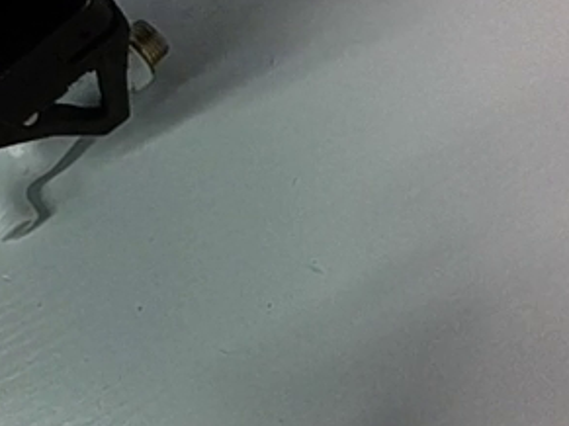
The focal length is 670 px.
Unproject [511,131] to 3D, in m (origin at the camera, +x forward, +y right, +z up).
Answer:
(0.305, 0.107, 0.038)

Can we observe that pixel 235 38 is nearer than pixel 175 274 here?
No

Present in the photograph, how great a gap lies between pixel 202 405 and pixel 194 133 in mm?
116

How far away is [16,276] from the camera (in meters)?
0.267

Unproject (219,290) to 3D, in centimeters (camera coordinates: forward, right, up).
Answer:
(27.4, -2.6, -3.2)

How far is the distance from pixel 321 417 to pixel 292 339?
3.4 cm

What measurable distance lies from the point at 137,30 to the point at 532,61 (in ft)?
0.625

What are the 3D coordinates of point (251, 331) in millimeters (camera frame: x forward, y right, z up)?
(270, -13, -48)

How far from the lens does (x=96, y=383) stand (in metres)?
0.259

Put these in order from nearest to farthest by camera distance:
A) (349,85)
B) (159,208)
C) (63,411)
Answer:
(63,411), (159,208), (349,85)

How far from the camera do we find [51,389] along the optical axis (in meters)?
0.256

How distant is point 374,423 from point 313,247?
7.7cm

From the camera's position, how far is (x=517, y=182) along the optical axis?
29.9 centimetres

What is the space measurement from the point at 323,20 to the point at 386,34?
3.0 cm

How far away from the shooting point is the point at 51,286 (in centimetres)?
26.7

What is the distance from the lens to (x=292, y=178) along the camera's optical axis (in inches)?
11.37

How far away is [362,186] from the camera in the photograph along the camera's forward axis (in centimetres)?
29.1

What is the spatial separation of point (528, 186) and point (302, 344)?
0.128m

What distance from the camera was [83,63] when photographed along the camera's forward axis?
19.5 cm

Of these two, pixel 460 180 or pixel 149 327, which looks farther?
pixel 460 180

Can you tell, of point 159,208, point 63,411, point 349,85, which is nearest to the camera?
point 63,411

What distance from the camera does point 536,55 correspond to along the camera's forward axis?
318mm
